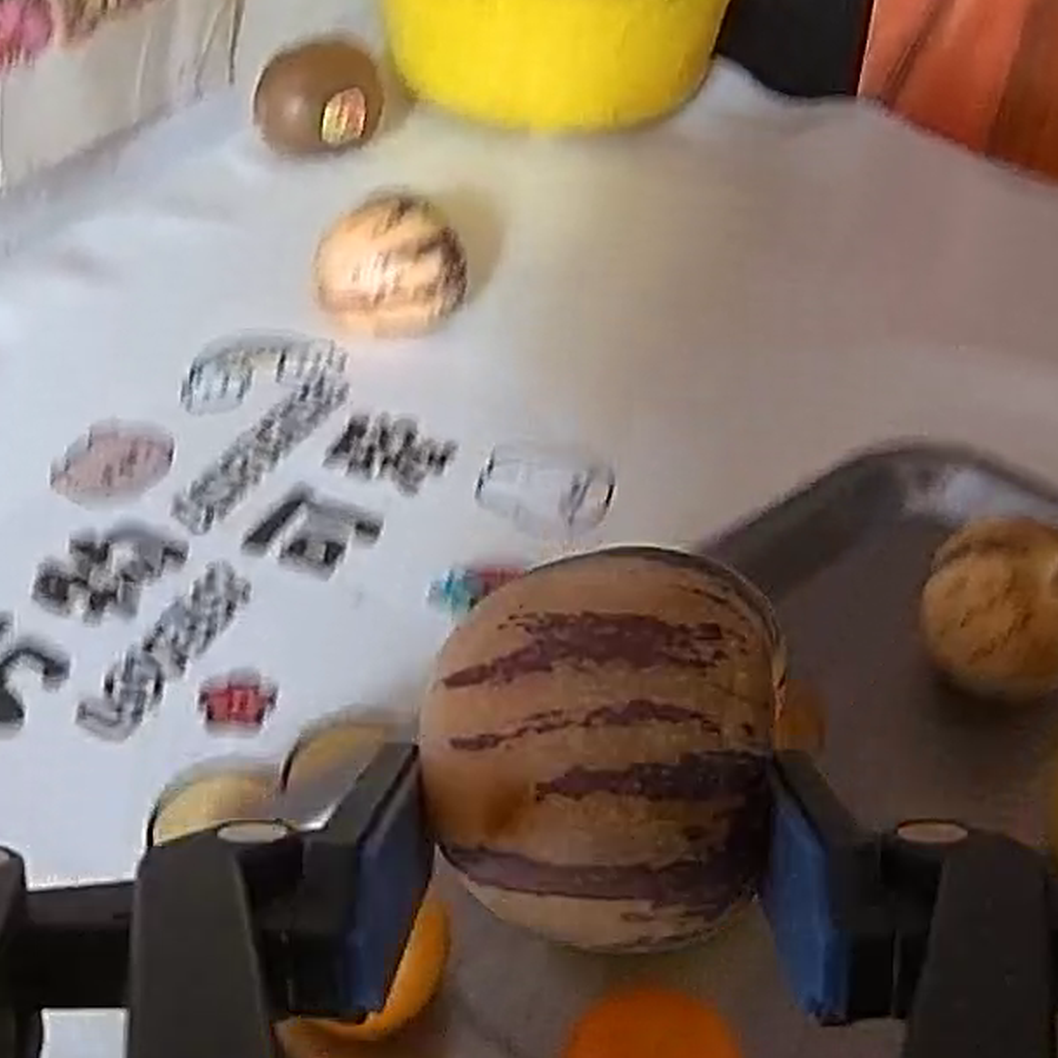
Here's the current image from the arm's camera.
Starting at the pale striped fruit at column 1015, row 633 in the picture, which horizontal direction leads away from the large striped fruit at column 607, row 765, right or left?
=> right
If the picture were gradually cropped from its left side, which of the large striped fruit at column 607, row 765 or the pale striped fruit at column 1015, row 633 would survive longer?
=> the pale striped fruit
